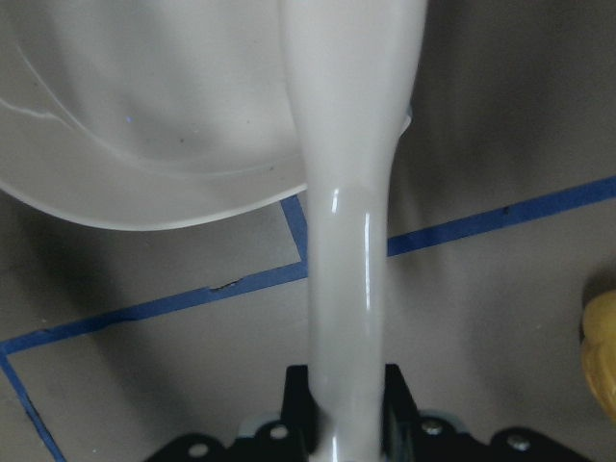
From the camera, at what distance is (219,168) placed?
0.750 ft

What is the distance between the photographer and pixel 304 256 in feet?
0.785

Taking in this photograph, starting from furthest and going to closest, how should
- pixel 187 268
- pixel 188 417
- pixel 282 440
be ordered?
pixel 188 417 → pixel 187 268 → pixel 282 440

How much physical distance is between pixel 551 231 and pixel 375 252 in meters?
0.127

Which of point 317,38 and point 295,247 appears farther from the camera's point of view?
point 295,247

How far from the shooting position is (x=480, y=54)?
19.3 centimetres

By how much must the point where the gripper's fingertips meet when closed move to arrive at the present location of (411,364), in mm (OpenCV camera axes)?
(44, 15, 87)

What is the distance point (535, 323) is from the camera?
0.742 feet

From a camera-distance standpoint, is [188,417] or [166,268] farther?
[188,417]

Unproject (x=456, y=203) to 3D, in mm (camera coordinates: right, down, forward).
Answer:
(71, -14, 215)

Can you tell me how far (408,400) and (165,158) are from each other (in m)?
0.170

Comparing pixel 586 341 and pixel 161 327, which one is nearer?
pixel 586 341

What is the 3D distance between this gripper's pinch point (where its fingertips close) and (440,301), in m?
0.094

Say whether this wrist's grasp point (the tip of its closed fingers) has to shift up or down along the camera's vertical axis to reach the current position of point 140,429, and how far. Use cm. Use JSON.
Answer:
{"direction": "down", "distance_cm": 7.7}

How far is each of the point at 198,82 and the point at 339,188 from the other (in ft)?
0.417

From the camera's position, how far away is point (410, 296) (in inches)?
9.24

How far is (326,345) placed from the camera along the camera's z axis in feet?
0.425

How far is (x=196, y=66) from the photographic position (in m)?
0.215

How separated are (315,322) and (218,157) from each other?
0.412 ft

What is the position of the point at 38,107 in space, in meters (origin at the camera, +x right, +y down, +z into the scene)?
(-0.131, -0.061, 0.215)

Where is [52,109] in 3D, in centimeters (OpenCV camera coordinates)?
(-12.8, -6.2, 22.2)

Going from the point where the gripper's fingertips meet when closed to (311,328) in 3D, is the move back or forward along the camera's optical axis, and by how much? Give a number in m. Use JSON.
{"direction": "back", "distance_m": 0.027}

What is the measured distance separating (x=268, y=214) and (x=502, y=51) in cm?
13.2

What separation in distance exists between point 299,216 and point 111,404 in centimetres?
19.3

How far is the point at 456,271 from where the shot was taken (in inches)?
8.88

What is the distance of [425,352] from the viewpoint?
24.3 cm

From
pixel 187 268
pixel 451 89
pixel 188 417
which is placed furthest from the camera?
pixel 188 417
